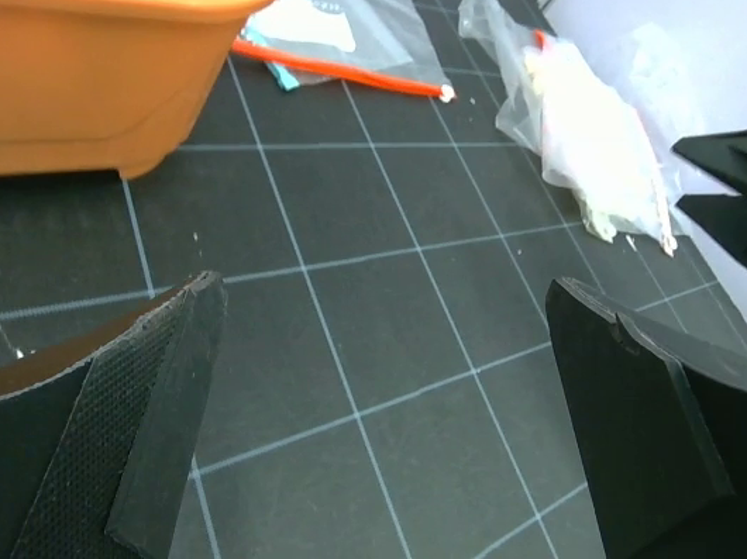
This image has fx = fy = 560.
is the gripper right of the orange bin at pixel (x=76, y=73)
yes

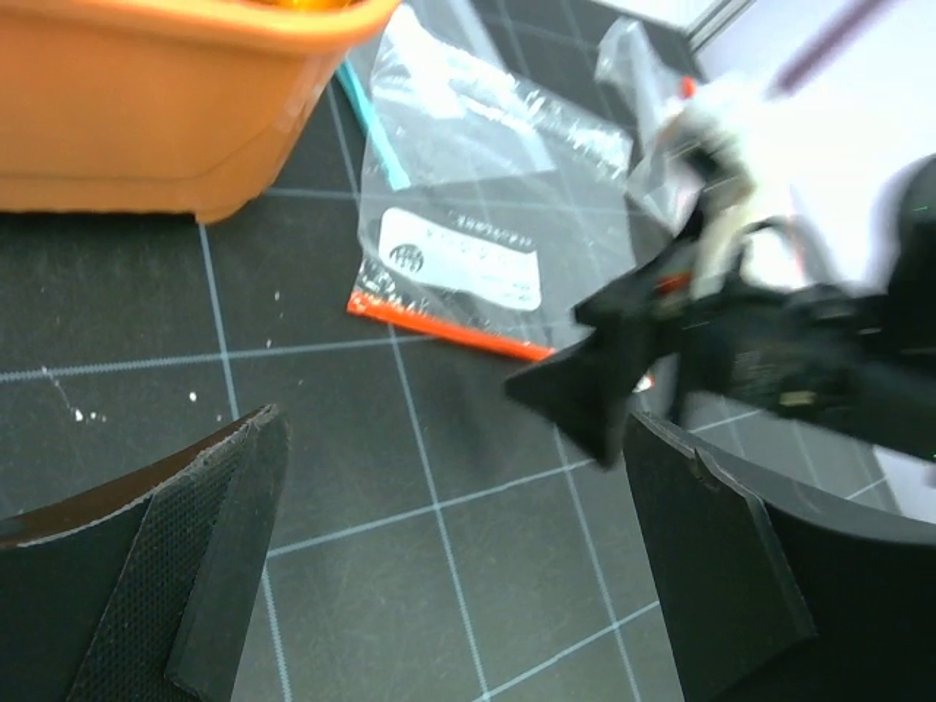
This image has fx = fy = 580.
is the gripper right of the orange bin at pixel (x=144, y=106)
yes

